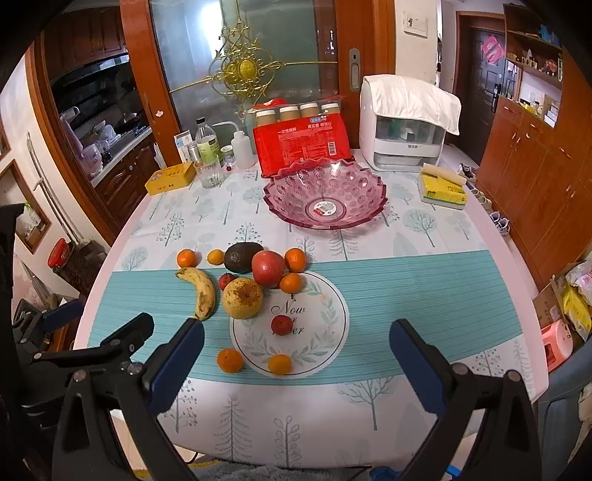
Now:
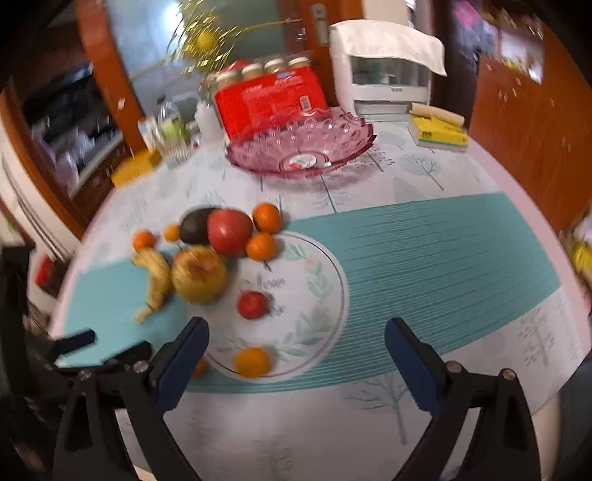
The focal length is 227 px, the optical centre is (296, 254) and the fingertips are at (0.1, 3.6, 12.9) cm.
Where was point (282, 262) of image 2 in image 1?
[304, 295]
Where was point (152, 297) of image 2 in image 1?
[199, 309]
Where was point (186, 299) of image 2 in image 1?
[231, 315]
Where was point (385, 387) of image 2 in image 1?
[366, 389]
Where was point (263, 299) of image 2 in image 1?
[289, 321]
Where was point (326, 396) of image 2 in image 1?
[326, 391]
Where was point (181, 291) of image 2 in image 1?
[229, 310]
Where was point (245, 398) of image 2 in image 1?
[271, 389]
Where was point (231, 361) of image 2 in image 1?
[263, 362]
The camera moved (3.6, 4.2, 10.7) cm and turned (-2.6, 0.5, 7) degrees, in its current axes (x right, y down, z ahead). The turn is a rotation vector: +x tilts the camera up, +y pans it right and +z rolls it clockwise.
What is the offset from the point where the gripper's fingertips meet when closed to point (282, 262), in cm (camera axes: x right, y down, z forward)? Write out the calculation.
In image 1: (304, 295)
Lens distortion: small
With the camera's turn undone = (304, 295) rotated by (2.6, -0.5, -7) degrees = (306, 283)
Parallax in x = 306 - 282 = 24 px
Pixels from centre = 306 - 296 = 10 px
Depth = (focal length * move right - pixels from centre * move ahead) / parallax = (227 * 3.6 - 10 * 10.7) / 24 = (817.2 - 107) / 24 = 710.2 / 24 = 29.6 cm
Right of the camera = (x - centre x) * depth / focal length = (282 - 296) * 29.6 / 227 = -1.8 cm
Down from the camera = (y - centre y) * depth / focal length = (262 - 254) * 29.6 / 227 = 1.0 cm
Offset = (right, down, depth) - fingertips = (-1.8, 1.0, 29.6) - (0.1, 3.6, 12.9) = (-1.9, -2.6, 16.7) cm
If I closed now, would that point be between the fingertips? no
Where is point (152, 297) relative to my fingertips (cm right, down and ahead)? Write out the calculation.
In image 1: (199, 309)
Lens distortion: too large to triangulate
Estimated depth ≈ 25.9 cm
Right of the camera ≈ -19.6 cm
Down from the camera ≈ 5.9 cm
Offset = (right, down, depth) - fingertips = (-19.6, 5.9, 25.9) - (0.1, 3.6, 12.9) = (-19.7, 2.3, 13.0) cm
If I closed now, would that point be between the fingertips? no
